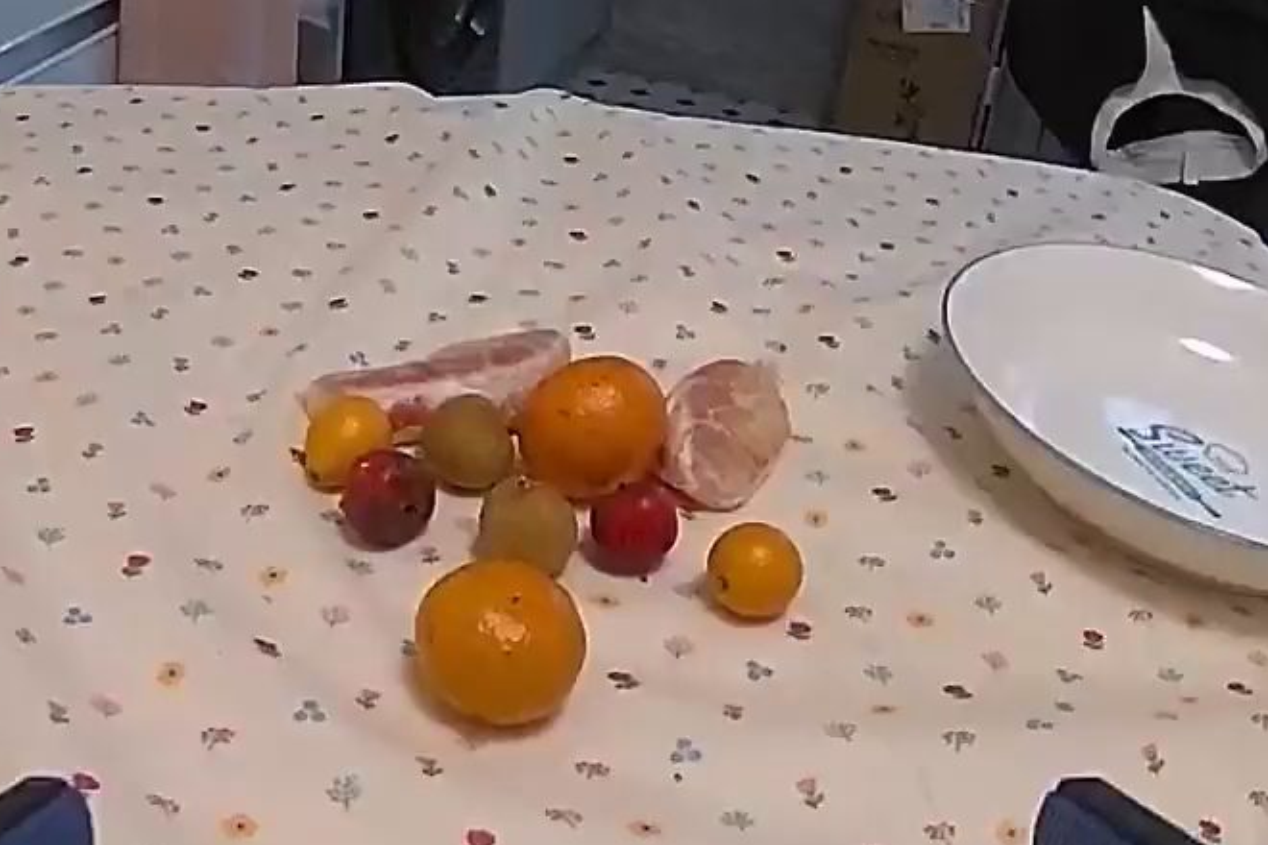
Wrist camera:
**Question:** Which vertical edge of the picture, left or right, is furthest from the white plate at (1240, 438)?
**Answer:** left

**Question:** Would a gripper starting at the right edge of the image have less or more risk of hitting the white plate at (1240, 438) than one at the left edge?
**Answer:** more

